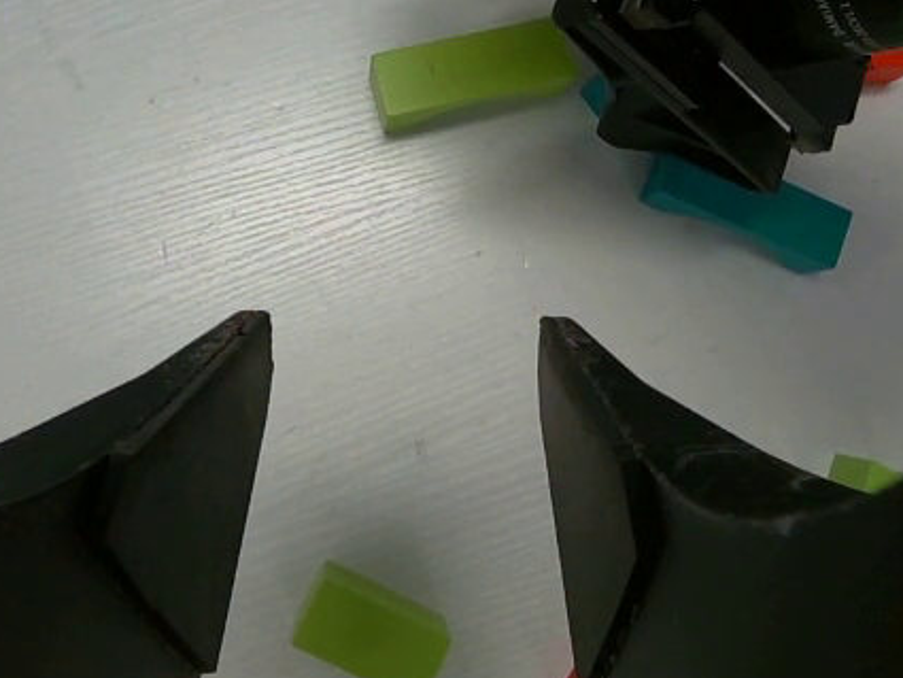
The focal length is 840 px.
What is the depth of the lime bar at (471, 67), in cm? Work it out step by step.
Real size ≈ 2.6 cm
Endpoints: (464, 37), (480, 103)
Size in the image = √((480 - 464)² + (103 - 37)²) = 68 px
Depth = focal length · real size / size in the image = 840 · 2.6 / 68 = 32.1 cm
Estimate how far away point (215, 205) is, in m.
0.319
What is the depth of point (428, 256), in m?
0.326
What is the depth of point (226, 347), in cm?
12.4
